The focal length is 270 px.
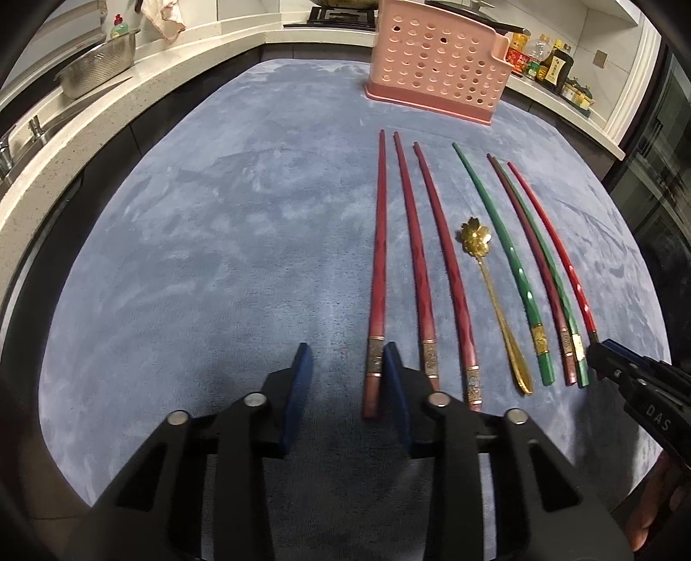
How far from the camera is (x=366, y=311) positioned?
0.447 ft

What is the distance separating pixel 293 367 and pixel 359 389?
0.122 ft

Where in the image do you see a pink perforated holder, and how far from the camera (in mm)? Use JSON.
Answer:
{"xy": [436, 60], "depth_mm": 221}

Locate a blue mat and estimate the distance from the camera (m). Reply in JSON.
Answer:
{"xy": [215, 258], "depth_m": 0.144}

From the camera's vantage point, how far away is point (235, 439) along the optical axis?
0.058m

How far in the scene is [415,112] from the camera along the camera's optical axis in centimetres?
27.2

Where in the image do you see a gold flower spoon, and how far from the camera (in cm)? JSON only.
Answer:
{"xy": [496, 302], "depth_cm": 14.6}

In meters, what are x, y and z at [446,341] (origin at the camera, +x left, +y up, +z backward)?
(-0.054, -0.033, -0.132)

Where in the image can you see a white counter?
(87, 112)

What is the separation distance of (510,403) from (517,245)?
119 mm

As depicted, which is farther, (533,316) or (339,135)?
(339,135)

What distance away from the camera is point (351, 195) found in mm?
179

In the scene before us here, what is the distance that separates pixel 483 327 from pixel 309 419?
107mm

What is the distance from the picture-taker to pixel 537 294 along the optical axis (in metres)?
0.153

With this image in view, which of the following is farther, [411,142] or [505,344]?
[411,142]

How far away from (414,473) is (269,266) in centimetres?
13.2

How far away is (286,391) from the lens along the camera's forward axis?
0.269 ft

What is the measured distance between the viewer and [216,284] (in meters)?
0.136

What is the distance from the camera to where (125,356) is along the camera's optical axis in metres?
0.108

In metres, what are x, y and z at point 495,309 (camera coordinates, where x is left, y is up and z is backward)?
(-0.091, -0.018, -0.144)

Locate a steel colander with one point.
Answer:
(97, 64)

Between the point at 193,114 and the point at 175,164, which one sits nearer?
the point at 175,164
